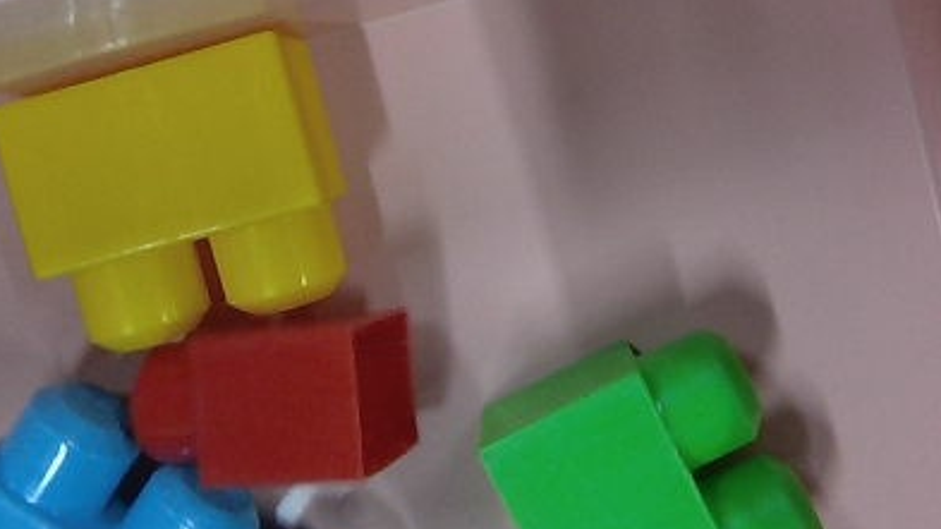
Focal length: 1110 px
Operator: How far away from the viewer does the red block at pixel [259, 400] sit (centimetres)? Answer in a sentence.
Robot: The red block at pixel [259, 400] has a depth from the camera of 23.6 centimetres.
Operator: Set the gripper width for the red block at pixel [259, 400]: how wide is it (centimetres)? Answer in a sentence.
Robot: A gripper closing on the red block at pixel [259, 400] needs an opening of about 3.5 centimetres.
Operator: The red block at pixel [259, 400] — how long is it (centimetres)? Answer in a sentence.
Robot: Measured along its longest side, the red block at pixel [259, 400] is about 6.3 centimetres.
